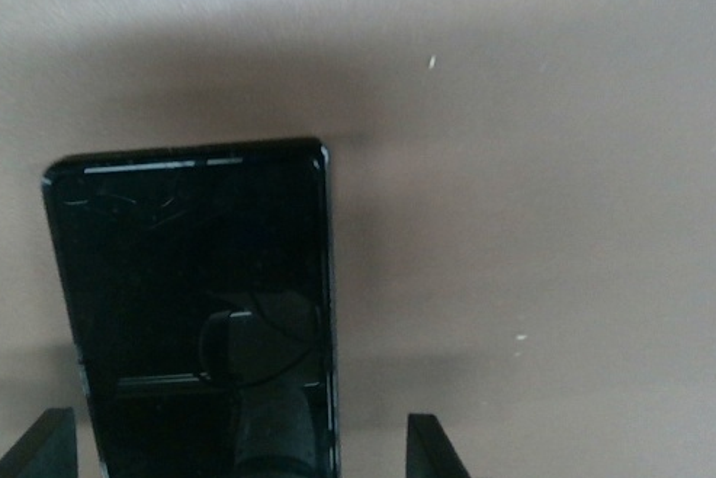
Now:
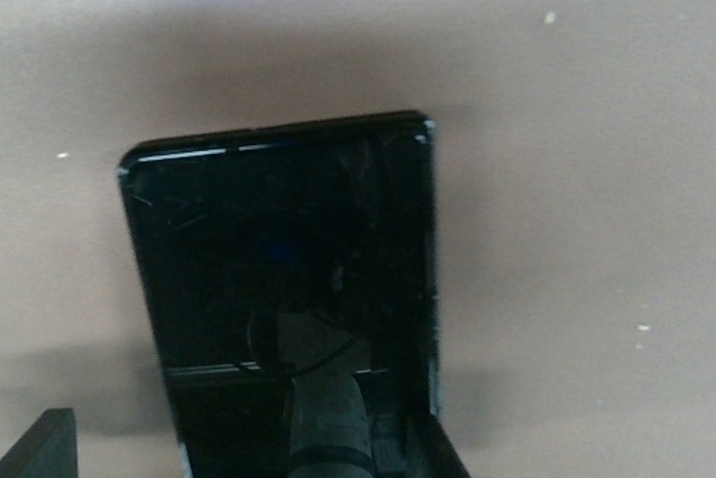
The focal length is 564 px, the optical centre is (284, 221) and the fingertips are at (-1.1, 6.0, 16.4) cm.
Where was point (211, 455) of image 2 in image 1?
[135, 464]
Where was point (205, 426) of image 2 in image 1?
[130, 435]
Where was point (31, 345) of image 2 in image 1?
out of view
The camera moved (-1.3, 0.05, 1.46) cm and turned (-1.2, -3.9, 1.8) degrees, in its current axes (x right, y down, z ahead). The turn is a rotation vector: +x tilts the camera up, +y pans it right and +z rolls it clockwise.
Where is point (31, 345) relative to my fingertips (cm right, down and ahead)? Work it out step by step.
Same point in image 1: out of view, so can't triangulate
Depth by eye ≈ 15.2 cm
Right of the camera = (x − centre x) × depth / focal length = (31 − 284) × 15.2 / 564 = -6.8 cm
Down from the camera = (y − centre y) × depth / focal length = (345 − 221) × 15.2 / 564 = 3.3 cm
From the fingertips = (right, down, depth) − fingertips = (-6.8, 3.3, 15.2) − (-1.1, 6.0, 16.4) = (-5.7, -2.7, -1.2) cm
Between the fingers? no
